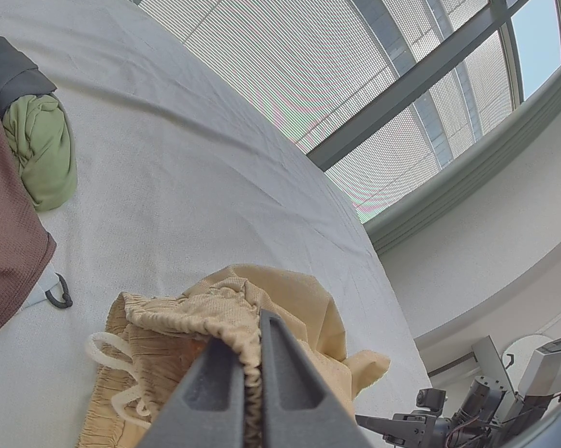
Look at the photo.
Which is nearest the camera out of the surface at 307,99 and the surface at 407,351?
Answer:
The surface at 407,351
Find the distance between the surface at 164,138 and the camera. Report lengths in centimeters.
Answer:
40.2 cm
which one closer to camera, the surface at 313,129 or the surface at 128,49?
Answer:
The surface at 128,49
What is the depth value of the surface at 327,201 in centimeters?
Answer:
112.0 cm
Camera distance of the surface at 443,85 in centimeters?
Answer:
126.0 cm
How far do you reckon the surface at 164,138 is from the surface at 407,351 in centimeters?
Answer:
105.4 cm
